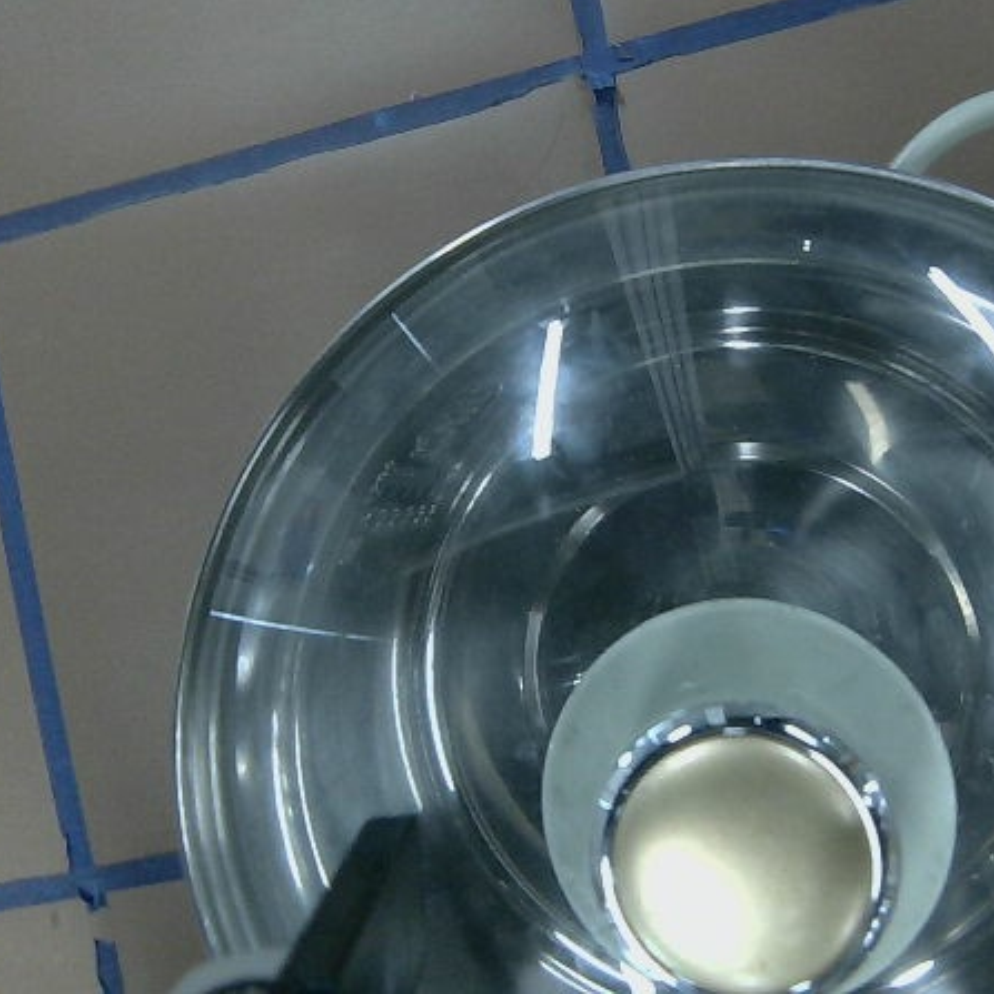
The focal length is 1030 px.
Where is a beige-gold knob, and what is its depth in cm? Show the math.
Position in the image: (746, 850)
Opposite edges: (610, 863), (881, 863)
Size in pixels = 881 − 610 = 271 px
Physical size ≈ 3.9 cm
Depth = focal length × physical size ÷ size in pixels = 1030 × 3.9 ÷ 271 = 14.8 cm
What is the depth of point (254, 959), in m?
0.220
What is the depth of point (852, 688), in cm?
16.8
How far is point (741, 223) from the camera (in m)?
0.221
